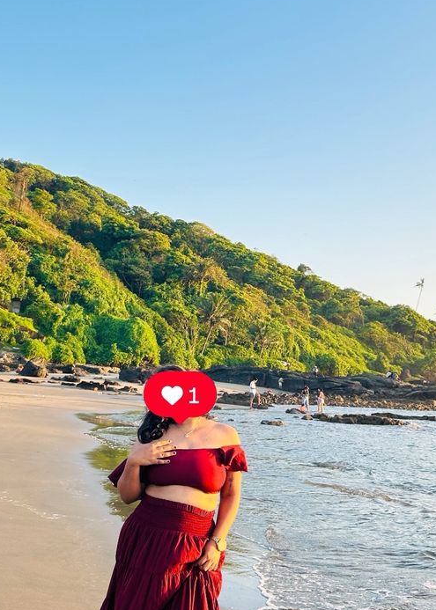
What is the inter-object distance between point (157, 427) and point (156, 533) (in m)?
0.46

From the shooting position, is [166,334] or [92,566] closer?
[92,566]

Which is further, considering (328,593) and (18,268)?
(18,268)

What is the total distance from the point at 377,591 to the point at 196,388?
167 inches

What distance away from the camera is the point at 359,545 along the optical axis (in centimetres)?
818

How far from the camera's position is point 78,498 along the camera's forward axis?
882 centimetres

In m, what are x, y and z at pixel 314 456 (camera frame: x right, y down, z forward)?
(2.54, 4.01, 18.55)

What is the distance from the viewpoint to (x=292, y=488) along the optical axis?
1240cm

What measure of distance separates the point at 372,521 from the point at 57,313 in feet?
144

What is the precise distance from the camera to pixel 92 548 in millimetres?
6465

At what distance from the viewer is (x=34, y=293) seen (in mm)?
52556

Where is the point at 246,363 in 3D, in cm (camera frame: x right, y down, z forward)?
(276, 568, 6875)

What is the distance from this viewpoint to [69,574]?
222 inches

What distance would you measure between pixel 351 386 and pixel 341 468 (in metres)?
41.3

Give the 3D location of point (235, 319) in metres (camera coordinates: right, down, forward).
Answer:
(1.85, 1.58, 73.42)

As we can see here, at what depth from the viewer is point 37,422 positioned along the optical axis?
18.5 metres

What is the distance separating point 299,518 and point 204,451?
274 inches

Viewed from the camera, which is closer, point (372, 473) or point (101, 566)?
point (101, 566)

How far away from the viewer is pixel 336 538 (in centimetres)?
847

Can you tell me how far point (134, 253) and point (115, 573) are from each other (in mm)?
75465

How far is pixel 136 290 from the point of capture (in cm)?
7353

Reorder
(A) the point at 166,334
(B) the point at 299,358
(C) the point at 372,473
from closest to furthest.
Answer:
1. (C) the point at 372,473
2. (A) the point at 166,334
3. (B) the point at 299,358

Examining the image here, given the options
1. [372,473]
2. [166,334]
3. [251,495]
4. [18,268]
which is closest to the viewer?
[251,495]
